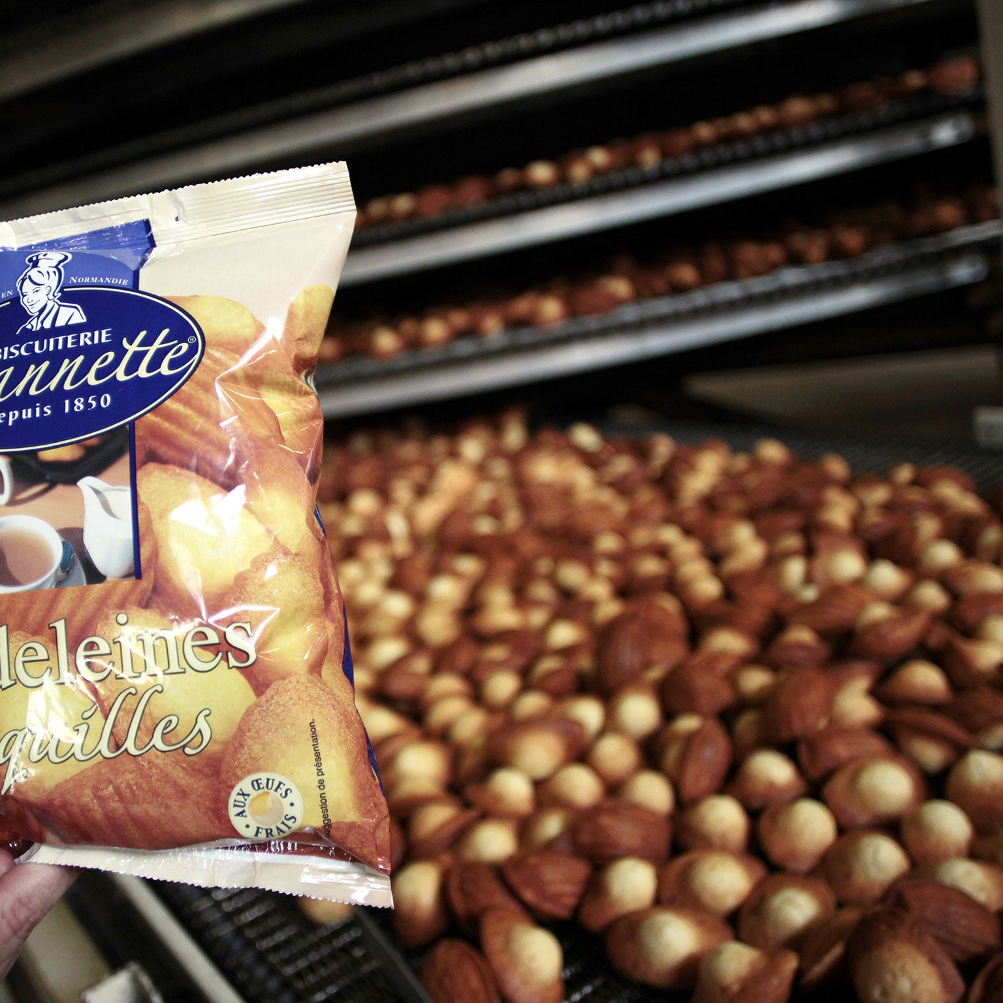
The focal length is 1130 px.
Q1. how far away is the clear plastic film from the camera in this shot
I need it in centimetres. A rough figure will do.
A1. 40 cm

